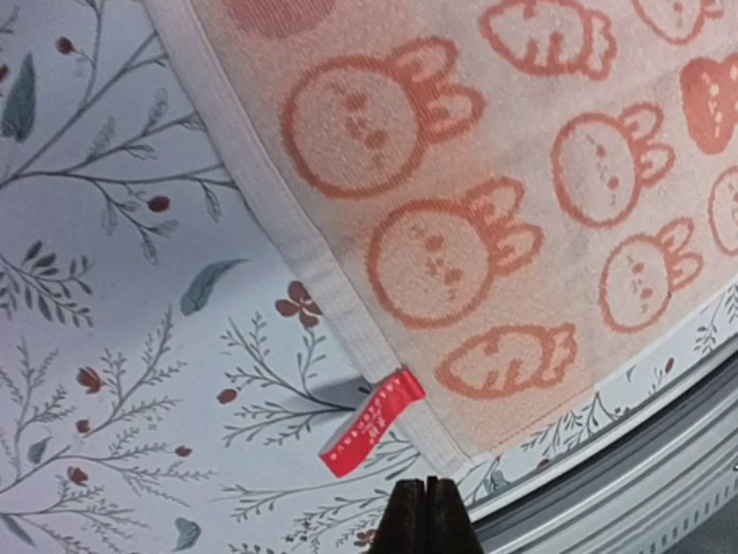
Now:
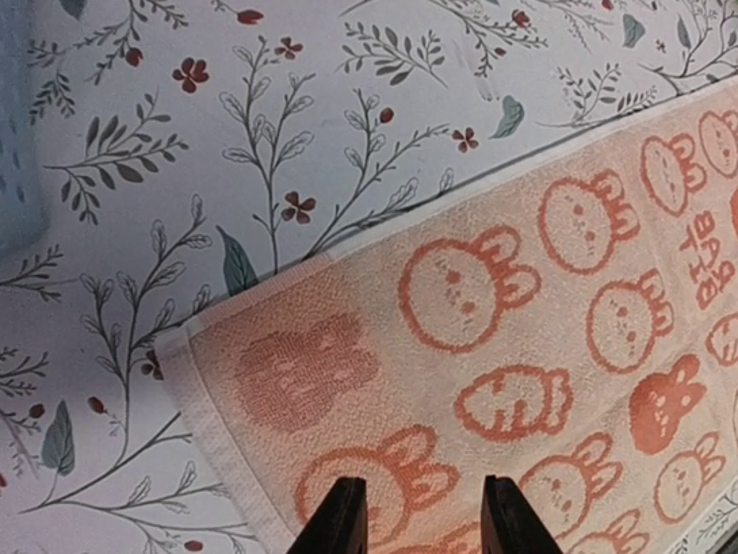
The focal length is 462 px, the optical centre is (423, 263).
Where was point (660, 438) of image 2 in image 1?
[714, 137]
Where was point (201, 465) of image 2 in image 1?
[174, 91]
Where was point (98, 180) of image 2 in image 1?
out of view
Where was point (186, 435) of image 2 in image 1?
[160, 57]
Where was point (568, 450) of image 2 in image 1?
[613, 110]
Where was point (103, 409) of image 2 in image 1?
[71, 48]
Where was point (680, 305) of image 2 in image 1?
out of view
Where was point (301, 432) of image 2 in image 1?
[294, 38]
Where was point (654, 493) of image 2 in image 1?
[709, 206]
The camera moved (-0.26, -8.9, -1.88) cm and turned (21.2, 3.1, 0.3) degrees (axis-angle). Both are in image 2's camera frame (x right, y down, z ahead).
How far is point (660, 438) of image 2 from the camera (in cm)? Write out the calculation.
In image 1: (714, 137)
Lens distortion: too large to triangulate
Depth ≈ 22.9 cm
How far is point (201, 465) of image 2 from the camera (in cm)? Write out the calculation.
In image 1: (174, 91)
Lens distortion: too large to triangulate
Depth ≈ 16.0 cm
